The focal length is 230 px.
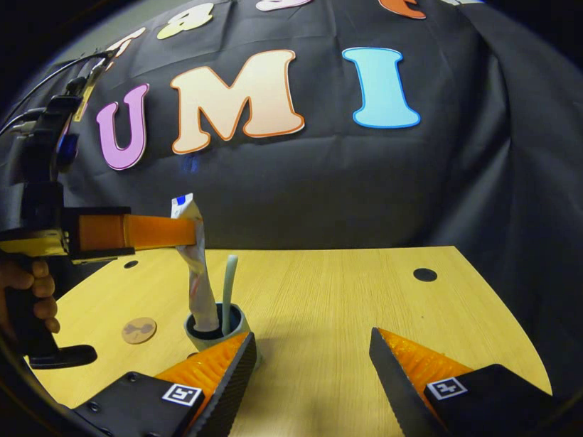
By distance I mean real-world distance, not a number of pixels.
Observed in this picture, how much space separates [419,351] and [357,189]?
0.481 meters

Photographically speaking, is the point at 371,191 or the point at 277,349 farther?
the point at 371,191

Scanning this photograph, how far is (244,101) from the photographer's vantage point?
0.500 meters

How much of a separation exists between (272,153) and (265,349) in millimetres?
472

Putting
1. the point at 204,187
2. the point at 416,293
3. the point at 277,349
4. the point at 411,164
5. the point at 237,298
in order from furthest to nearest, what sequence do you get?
the point at 204,187, the point at 411,164, the point at 237,298, the point at 416,293, the point at 277,349

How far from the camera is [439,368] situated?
0.070 metres

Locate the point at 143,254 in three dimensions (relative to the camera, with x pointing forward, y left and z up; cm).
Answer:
(69.4, 54.5, -13.3)

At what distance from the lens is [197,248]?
0.194 m

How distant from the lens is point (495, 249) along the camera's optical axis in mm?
492

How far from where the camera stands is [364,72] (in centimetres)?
43.2

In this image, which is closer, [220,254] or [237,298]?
[237,298]

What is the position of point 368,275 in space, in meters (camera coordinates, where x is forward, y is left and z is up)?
(0.451, -0.164, -0.136)

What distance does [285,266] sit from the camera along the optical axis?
534 mm

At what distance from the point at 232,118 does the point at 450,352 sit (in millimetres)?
702

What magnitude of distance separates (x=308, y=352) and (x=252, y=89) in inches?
25.09

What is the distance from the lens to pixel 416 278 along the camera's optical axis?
0.406 metres

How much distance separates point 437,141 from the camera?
0.453 meters

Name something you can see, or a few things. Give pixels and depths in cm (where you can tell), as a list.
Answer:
- wooden desktop [340, 297]: 38.9 cm
- round brown coaster [140, 330]: 31.2 cm
- pale cup [216, 336]
- light toothbrush [228, 293]
- upright tube [199, 276]: 19.6 cm
